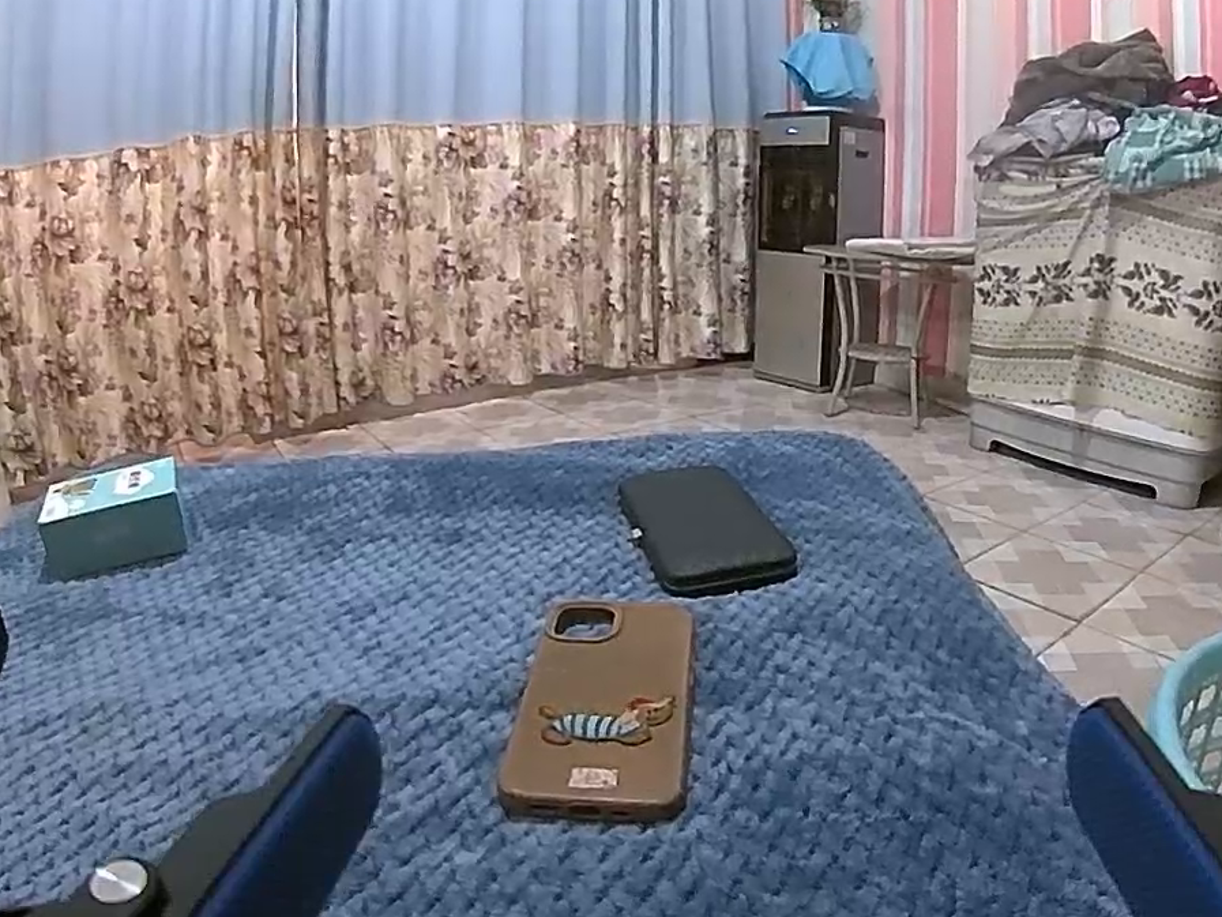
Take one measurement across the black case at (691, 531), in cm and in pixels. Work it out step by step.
Actual size ~ 8.6 cm
Edge pixels: (634, 544), (768, 515)
Apparent size = sqrt((768 - 634)**2 + (544 - 515)**2) = 137 px
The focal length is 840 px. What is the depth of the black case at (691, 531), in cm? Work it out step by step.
Distance = focal length * actual size / apparent size = 840 * 8.6 / 137 = 52.7 cm
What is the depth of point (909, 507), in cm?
58.7
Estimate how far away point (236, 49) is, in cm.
195.1
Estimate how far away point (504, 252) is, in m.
2.735
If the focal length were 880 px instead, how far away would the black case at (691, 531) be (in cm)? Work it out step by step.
Distance = focal length * actual size / apparent size = 880 * 8.6 / 137 = 55.2 cm
